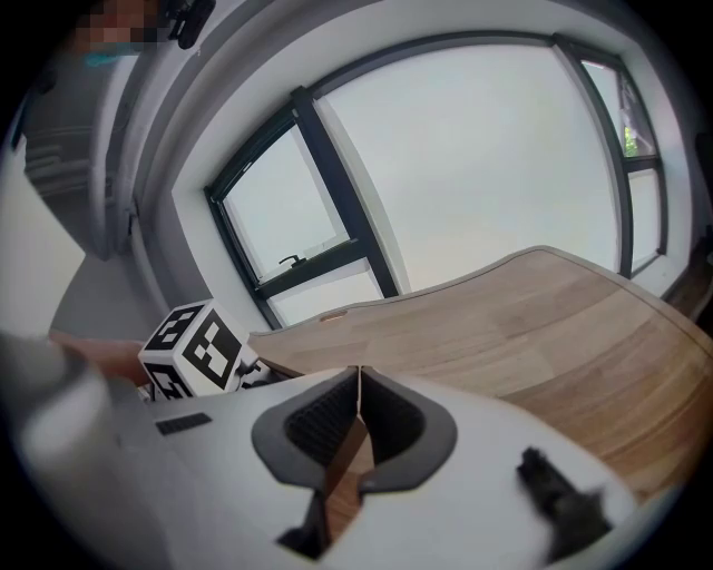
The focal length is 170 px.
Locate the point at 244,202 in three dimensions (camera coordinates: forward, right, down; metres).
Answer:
(0.942, -0.766, -0.549)

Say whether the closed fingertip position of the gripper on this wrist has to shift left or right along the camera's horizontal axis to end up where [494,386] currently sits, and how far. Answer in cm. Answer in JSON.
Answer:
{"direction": "right", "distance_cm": 15.8}

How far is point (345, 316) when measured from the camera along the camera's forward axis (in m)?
0.508

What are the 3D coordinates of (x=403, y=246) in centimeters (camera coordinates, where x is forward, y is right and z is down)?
(82.5, 22.9, -18.7)

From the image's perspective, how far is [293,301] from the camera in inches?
44.14

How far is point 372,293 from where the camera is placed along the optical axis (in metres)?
0.940

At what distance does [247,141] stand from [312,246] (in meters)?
0.786

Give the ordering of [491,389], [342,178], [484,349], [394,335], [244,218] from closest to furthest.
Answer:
[491,389], [484,349], [394,335], [342,178], [244,218]

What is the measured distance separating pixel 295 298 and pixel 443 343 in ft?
3.392

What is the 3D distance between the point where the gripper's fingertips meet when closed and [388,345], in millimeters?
211

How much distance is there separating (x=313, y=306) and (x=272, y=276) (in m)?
0.364

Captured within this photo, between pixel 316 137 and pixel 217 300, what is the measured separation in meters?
1.064

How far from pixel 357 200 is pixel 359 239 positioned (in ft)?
0.582

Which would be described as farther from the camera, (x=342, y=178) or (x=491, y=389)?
(x=342, y=178)

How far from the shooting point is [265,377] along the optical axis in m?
0.186

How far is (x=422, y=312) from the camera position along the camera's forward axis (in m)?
0.348

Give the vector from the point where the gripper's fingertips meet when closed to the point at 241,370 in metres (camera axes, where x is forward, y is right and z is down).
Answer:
(0.039, -0.117, 0.039)

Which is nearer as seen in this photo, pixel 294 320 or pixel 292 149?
pixel 292 149

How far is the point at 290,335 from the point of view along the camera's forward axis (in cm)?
56.7

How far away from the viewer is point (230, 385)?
0.119 meters

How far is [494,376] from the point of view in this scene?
15.0 cm

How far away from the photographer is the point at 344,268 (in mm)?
914

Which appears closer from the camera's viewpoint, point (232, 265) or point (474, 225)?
point (474, 225)

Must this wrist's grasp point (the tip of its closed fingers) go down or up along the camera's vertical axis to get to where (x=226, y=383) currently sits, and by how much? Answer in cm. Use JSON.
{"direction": "down", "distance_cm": 3.8}

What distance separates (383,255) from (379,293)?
0.222 metres

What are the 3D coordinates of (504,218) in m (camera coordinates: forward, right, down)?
(0.635, 0.703, -0.313)

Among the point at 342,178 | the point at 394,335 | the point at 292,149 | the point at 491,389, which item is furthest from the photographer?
the point at 292,149
